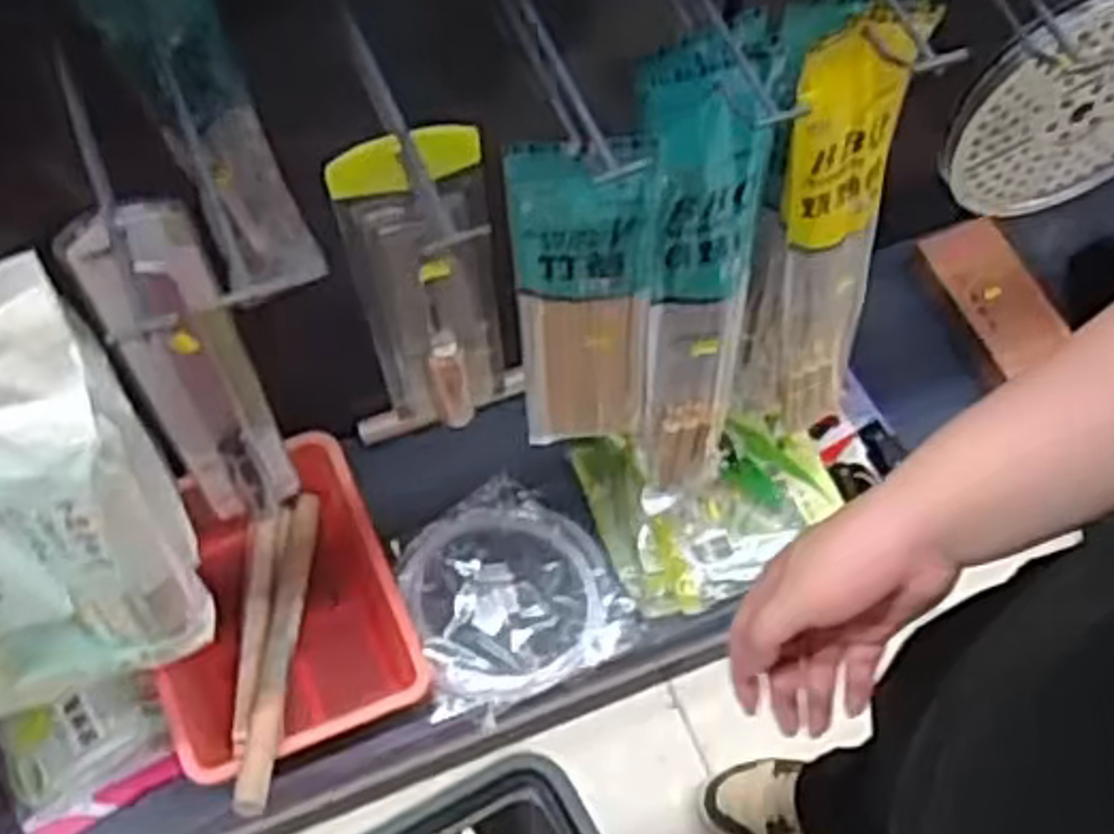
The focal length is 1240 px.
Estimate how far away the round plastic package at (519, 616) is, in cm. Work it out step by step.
Endpoints: (433, 701), (631, 600)
Real size ~ 25.7 cm
Size in the image = sqrt((631 - 433)**2 + (701 - 600)**2) = 222 px
Depth = focal length * real size / size in the image = 1240 * 25.7 / 222 = 143.5 cm
